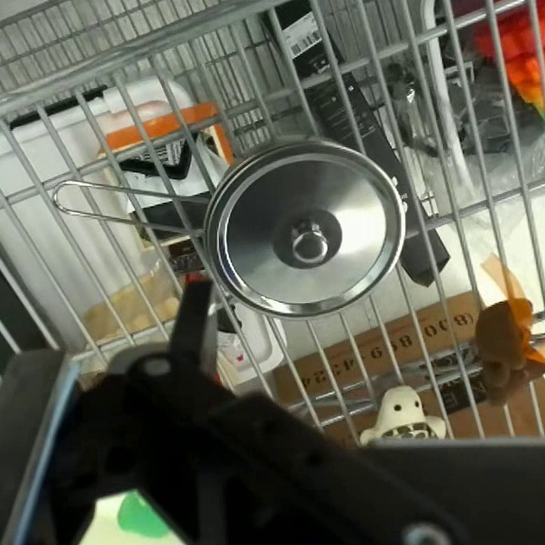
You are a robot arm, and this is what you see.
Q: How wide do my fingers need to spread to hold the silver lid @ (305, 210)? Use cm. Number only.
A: 9.6
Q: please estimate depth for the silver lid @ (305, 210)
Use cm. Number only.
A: 30.7
